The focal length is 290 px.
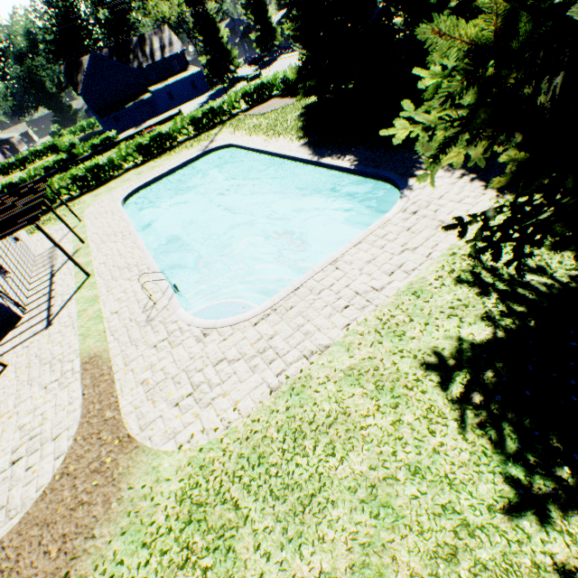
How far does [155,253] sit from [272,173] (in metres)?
9.88

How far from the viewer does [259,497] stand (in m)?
5.30

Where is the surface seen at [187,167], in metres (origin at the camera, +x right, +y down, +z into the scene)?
(-8.49, -10.15, 24.14)

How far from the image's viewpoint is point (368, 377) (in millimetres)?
6191

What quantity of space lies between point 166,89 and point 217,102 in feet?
104

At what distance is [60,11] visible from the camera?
61.8m

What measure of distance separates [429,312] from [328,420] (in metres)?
3.45

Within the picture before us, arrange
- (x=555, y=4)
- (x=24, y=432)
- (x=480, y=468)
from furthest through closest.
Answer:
1. (x=24, y=432)
2. (x=480, y=468)
3. (x=555, y=4)

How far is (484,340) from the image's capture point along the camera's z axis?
606 centimetres

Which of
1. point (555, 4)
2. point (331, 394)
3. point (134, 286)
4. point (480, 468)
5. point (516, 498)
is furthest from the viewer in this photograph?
point (134, 286)

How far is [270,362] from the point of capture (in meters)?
7.30

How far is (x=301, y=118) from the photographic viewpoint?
22359 mm

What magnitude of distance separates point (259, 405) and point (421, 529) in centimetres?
359

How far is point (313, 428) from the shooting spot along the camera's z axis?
586 cm

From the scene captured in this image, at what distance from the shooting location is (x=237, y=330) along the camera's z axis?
27.8 ft

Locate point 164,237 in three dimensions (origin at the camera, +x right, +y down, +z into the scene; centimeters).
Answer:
(-914, -376, 2128)

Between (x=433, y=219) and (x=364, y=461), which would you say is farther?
(x=433, y=219)

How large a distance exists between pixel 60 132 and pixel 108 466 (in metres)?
95.1

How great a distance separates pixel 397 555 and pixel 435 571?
1.63 ft

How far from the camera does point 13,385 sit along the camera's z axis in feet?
32.1

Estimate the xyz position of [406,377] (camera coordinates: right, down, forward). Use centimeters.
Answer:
(244, 184, 599)

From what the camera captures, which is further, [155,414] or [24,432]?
[24,432]

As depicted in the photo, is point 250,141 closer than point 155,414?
No
